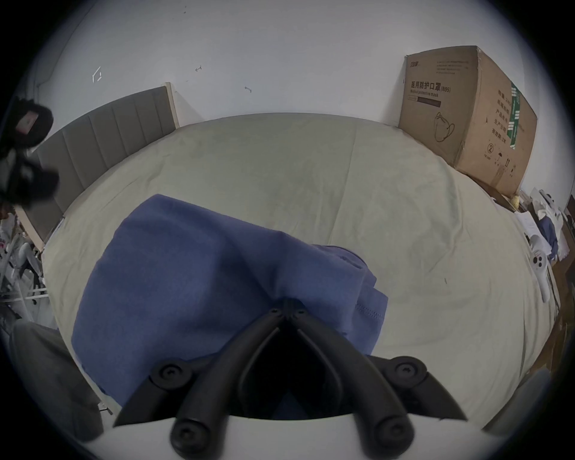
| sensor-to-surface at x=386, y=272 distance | 5.2 in |
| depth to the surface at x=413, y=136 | 24.4 in |
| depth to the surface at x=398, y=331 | 3.8 in |
